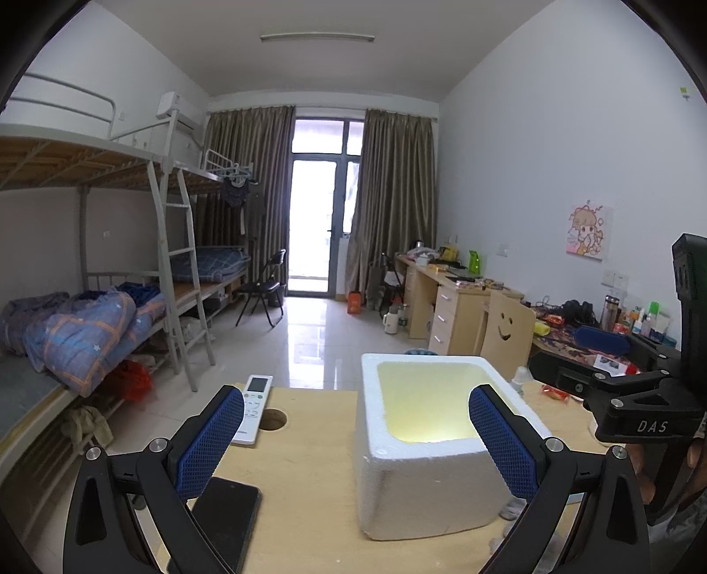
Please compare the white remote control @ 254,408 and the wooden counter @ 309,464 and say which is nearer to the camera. The wooden counter, I think.
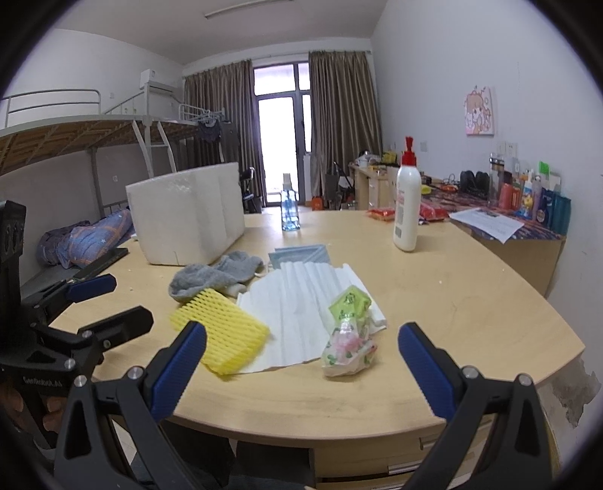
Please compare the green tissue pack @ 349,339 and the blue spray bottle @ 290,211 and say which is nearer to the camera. The green tissue pack, I think.
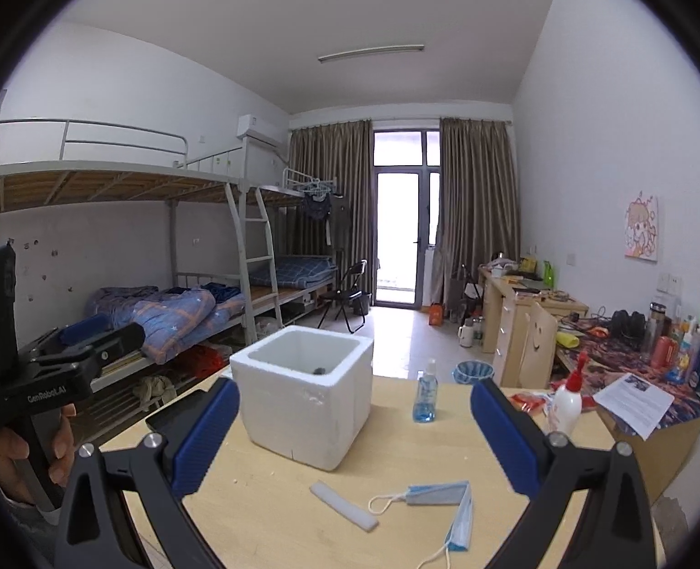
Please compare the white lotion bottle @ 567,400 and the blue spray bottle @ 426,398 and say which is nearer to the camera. The white lotion bottle, I think.
